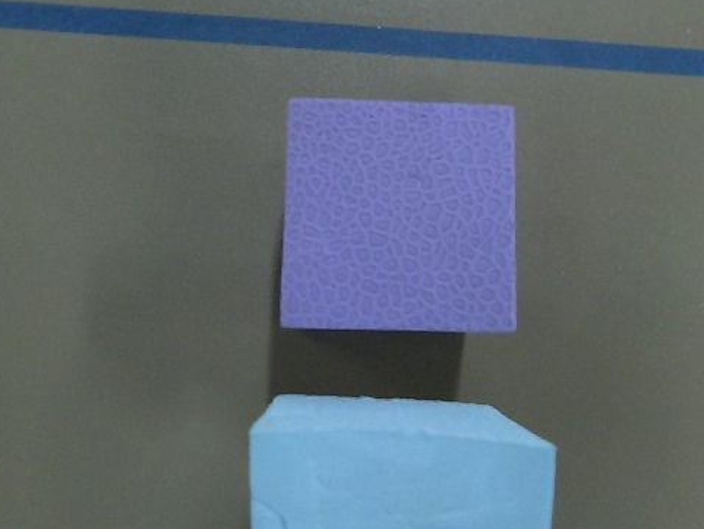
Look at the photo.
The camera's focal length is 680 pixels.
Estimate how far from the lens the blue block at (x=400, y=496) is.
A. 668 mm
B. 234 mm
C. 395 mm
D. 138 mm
D. 138 mm
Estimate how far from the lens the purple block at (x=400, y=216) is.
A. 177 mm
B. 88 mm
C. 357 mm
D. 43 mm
A. 177 mm
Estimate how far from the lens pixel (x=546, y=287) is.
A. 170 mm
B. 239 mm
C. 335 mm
B. 239 mm
